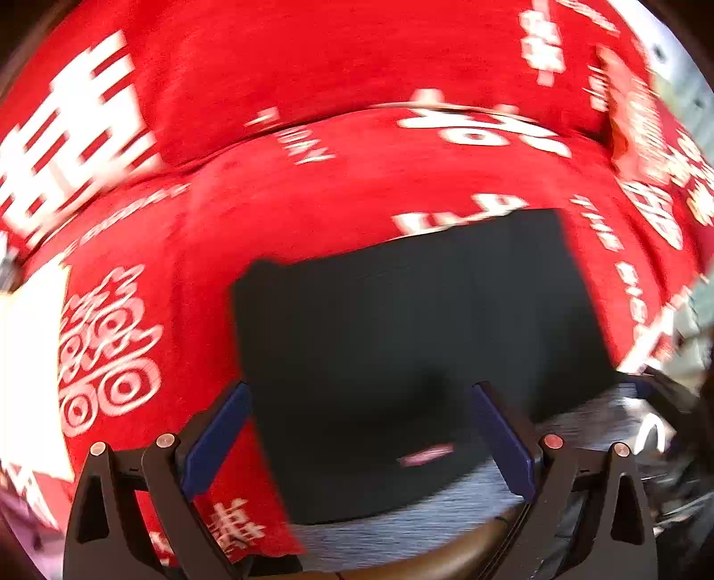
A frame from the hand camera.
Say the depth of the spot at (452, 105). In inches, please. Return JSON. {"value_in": 14.8}
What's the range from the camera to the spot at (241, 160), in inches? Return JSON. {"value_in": 12.7}
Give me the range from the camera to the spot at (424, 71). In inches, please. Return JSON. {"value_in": 11.7}
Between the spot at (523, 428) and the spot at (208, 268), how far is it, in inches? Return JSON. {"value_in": 11.2}
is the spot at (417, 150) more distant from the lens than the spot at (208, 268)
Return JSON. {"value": true}
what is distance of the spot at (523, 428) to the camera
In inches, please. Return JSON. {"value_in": 2.9}
